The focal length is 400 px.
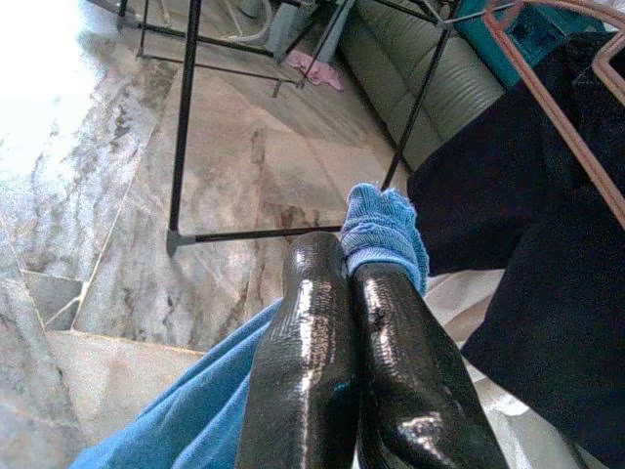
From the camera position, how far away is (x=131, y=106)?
40.48 inches

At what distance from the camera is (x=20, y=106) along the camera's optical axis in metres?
0.881

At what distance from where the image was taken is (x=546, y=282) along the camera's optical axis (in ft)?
1.367

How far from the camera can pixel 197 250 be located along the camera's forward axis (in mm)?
881

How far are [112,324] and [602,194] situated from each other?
758mm

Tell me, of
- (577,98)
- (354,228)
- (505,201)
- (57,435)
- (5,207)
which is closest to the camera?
(354,228)

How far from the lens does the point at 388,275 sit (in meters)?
0.075

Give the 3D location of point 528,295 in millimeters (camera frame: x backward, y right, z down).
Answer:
(-429, 234, 69)

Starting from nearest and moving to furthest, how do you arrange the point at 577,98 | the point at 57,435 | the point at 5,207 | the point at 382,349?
the point at 382,349 < the point at 577,98 < the point at 57,435 < the point at 5,207

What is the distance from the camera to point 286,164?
1181 millimetres

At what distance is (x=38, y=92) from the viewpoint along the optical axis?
925mm

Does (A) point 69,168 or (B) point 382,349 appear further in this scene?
(A) point 69,168

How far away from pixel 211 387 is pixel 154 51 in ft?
4.269

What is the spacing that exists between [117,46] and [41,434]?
1.017 metres

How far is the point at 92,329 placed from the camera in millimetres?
697

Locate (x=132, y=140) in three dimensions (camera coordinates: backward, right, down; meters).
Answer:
(-0.971, -0.453, -0.230)

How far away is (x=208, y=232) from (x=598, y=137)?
761 millimetres

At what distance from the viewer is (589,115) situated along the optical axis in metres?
0.375

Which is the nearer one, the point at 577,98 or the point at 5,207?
the point at 577,98

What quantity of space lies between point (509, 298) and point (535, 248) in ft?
0.207

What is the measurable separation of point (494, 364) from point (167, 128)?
3.111 ft

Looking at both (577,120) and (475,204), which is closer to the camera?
(577,120)

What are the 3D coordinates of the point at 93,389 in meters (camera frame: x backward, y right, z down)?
(-0.648, -0.368, 0.260)
